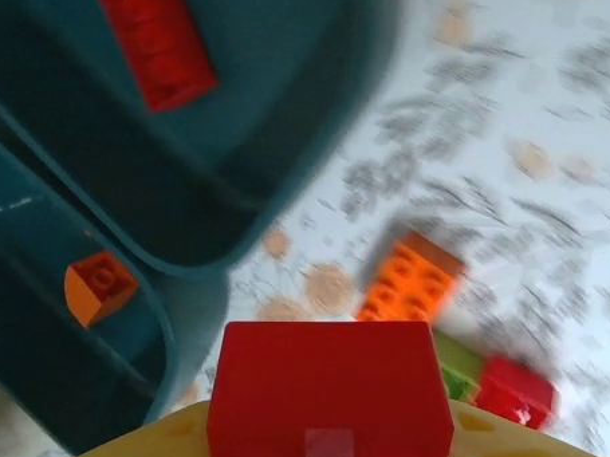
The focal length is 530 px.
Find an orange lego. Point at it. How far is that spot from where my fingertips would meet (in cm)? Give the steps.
Where the fingertips would meet: pixel (325, 429), depth ≈ 9.3 cm
Orange lego: pixel (98, 283), depth ≈ 32.1 cm
Forward = object depth − fingertip depth = 32.1 − 9.3 = 22.8 cm
Right of the fingertips ≈ -13.7 cm
Down from the fingertips ≈ -0.3 cm
Distance = √(forward² + right² + down²) = √(22.8² + (-13.7)² + (-0.3)²) = 26.6 cm
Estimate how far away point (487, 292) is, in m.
0.238
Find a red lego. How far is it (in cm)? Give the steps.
Position in the image: (144, 3)
Opposite edges: (122, 48), (190, 17)
Size in the image = √((190 − 122)² + (48 − 17)²) = 75 px
Physical size ≈ 3.8 cm
Distance = focal length × physical size / size in the image = 530 × 3.8 / 75 = 26.9 cm
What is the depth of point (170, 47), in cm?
24.8
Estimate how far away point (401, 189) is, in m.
0.242
